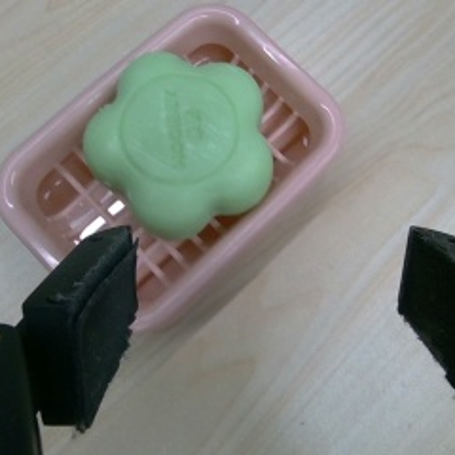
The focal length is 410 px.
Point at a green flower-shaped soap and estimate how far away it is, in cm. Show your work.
Position in the image: (175, 146)
Opposite edges: (123, 73), (251, 208)
Size in pixels = sqrt((251 - 123)**2 + (208 - 73)**2) = 186 px
True size ~ 6.5 cm
Depth = focal length * true size / size in pixels = 410 * 6.5 / 186 = 14.3 cm
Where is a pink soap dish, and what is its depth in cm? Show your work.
Position in the image: (57, 205)
Opposite edges: (96, 81), (248, 248)
Size in pixels = sqrt((248 - 96)**2 + (248 - 81)**2) = 226 px
True size ~ 8.7 cm
Depth = focal length * true size / size in pixels = 410 * 8.7 / 226 = 15.8 cm
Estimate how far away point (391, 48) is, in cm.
20.2
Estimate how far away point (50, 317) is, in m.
0.066
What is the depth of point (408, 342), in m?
0.177
